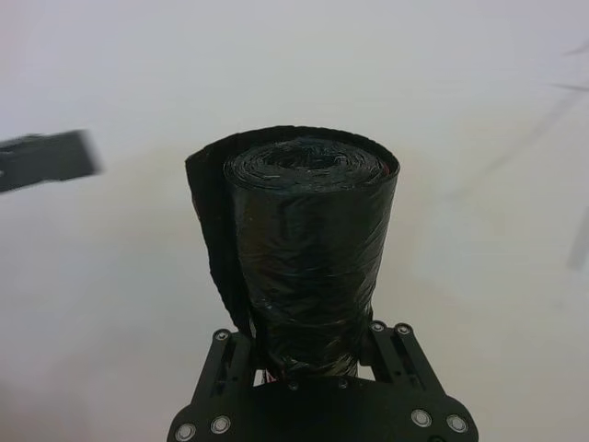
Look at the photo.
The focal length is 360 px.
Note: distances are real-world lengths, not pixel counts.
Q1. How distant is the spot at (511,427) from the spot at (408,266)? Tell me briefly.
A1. About 5.0 inches apart.

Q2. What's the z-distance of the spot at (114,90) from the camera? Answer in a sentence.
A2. The depth is 10.0 inches.

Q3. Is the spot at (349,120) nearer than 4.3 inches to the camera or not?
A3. no

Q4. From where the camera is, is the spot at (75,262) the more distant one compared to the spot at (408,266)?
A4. yes

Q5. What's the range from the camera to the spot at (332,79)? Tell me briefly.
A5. 8.9 inches or so.

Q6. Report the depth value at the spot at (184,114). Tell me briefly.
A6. Depth: 9.7 inches.

